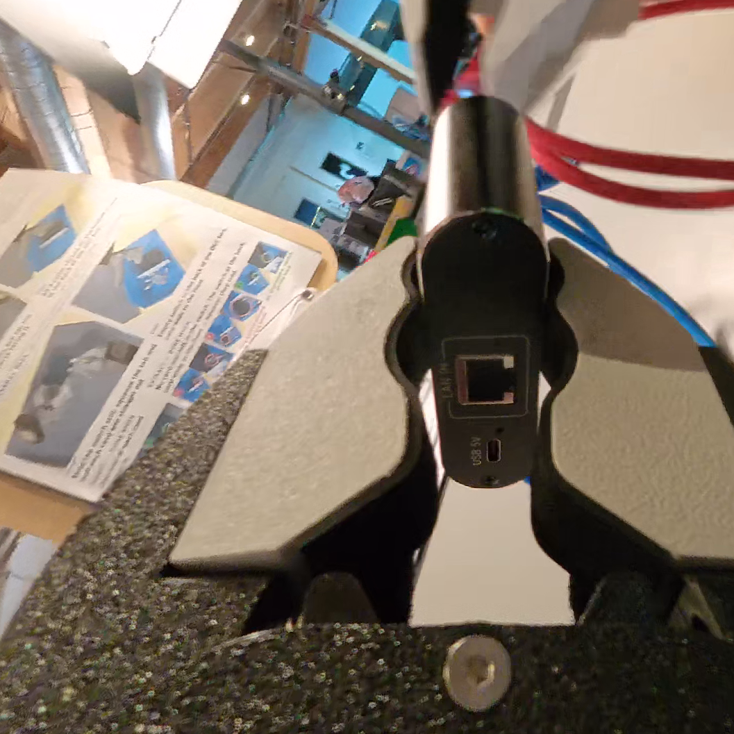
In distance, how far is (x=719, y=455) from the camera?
6.9 centimetres

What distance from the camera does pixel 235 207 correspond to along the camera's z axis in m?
0.615

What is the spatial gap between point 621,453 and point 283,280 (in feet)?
1.774

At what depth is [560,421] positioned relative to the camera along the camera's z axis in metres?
0.077

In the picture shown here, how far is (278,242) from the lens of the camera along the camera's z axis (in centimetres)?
59.9

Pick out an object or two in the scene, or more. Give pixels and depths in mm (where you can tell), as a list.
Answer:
- blue cord (624, 274)
- board (69, 317): 590 mm
- black cylindrical switch (483, 346): 101 mm

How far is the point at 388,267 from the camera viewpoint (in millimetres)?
113

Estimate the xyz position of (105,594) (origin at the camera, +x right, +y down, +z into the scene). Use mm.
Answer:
(-26, 23, 70)

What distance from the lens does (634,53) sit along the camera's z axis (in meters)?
0.422

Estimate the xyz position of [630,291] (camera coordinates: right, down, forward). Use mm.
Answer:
(51, -15, 98)

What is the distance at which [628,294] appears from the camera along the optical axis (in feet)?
0.317

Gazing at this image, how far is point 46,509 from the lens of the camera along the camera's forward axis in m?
0.553

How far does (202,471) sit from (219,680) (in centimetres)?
2.9
